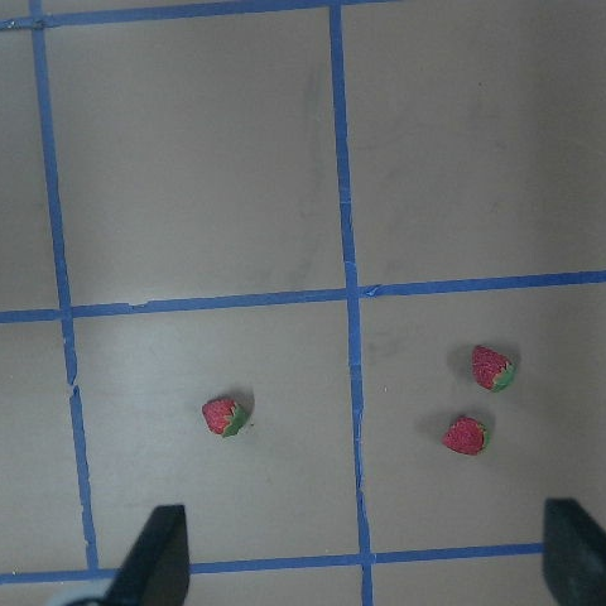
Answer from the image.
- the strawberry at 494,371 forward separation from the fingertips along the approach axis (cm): 31
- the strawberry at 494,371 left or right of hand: right
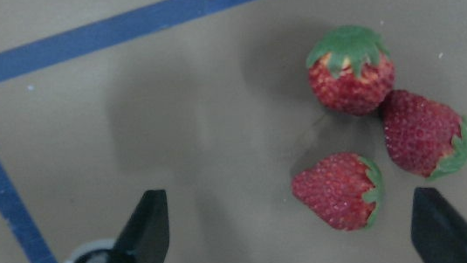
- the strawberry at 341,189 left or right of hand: right
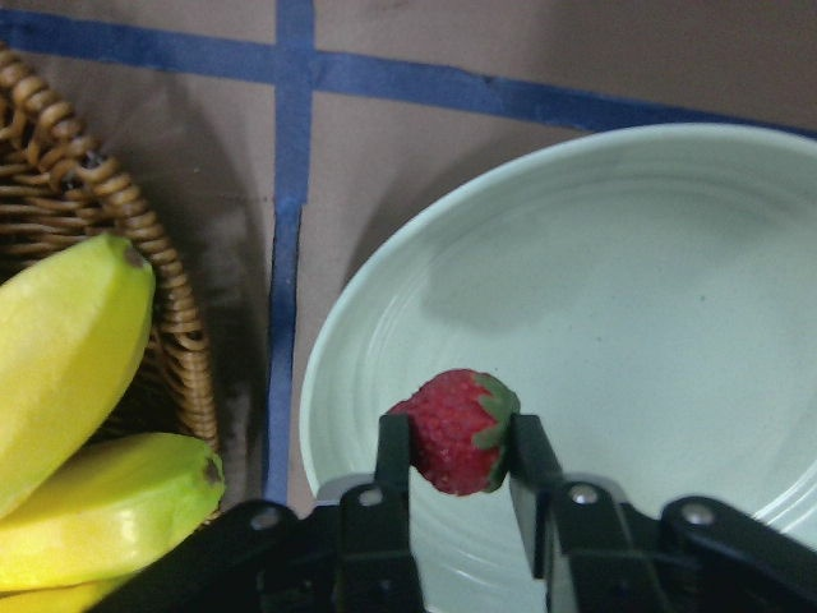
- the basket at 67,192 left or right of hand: left
